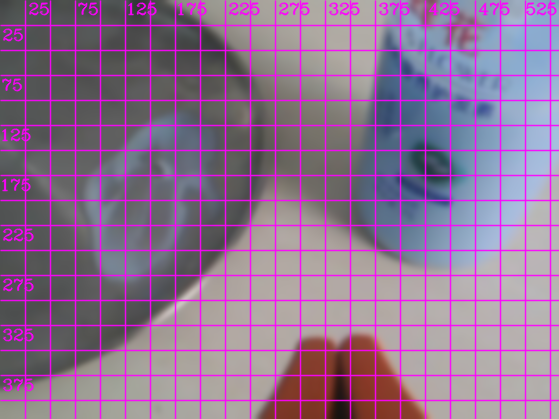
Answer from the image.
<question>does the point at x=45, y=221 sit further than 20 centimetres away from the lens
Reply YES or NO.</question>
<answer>YES</answer>
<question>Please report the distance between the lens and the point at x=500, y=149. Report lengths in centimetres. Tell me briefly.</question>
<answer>Maybe 24 centimetres.</answer>
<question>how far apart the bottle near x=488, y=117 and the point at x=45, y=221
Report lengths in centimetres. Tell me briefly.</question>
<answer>I get 23 centimetres.</answer>
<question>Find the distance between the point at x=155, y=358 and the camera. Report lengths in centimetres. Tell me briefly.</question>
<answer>The camera is 30 centimetres from the point at x=155, y=358.</answer>
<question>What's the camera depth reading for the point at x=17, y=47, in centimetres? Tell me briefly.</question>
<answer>The point at x=17, y=47 sits about 40 centimetres away.</answer>
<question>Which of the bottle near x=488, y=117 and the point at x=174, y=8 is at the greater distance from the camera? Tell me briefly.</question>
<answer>I think the point at x=174, y=8.</answer>
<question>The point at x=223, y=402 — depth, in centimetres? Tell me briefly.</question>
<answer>Estimated at 29 centimetres.</answer>
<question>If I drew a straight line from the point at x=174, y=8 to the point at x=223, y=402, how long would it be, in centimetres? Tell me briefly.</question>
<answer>My estimate is 25 centimetres.</answer>
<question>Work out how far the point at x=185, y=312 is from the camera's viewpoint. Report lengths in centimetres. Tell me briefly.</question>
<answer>About 31 centimetres from the camera.</answer>
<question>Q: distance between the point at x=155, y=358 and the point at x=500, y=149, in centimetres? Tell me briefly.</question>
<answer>Roughly 18 centimetres in a straight line.</answer>
